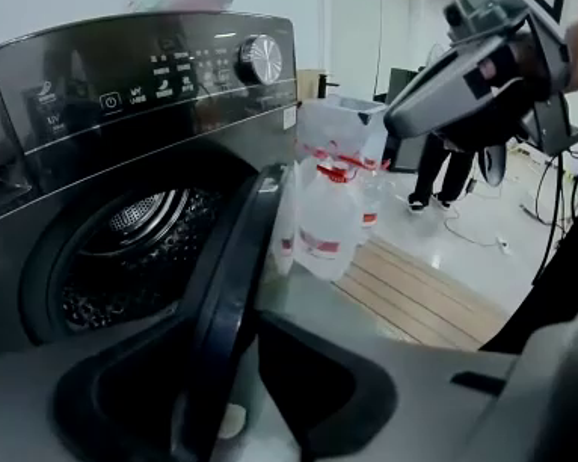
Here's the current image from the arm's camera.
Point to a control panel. (190, 74)
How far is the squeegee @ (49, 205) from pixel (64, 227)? I'd need a view that shows the squeegee, and this one doesn't.
